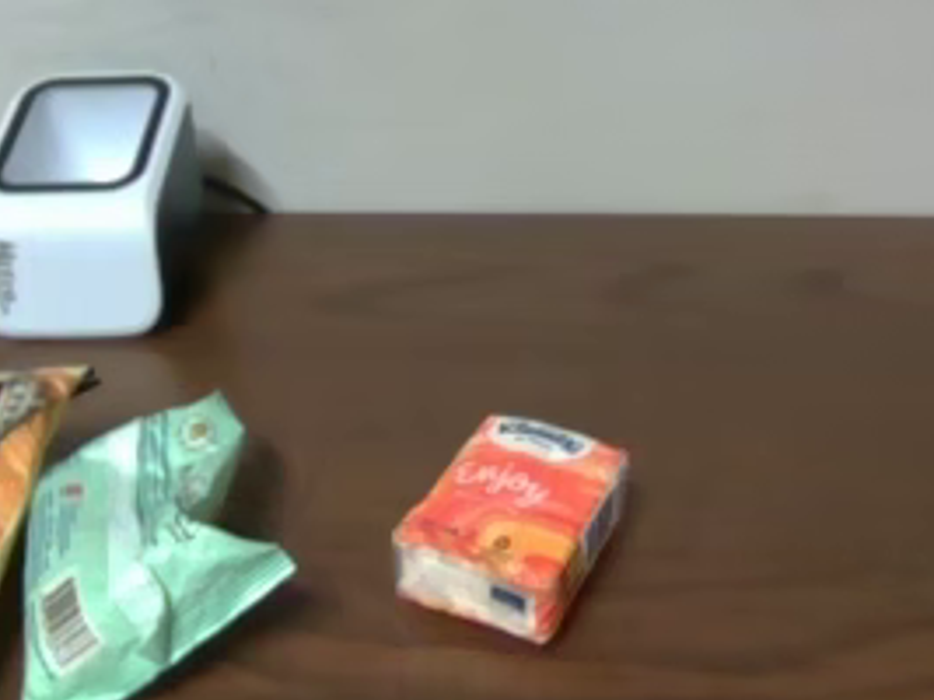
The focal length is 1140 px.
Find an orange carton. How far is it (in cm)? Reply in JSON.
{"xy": [501, 537], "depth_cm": 33.1}
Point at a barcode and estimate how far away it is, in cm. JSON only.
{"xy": [68, 638], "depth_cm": 30.9}
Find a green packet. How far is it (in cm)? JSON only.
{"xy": [145, 575], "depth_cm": 31.1}
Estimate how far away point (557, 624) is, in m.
0.331
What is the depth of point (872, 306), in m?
0.507
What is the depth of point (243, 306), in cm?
52.9
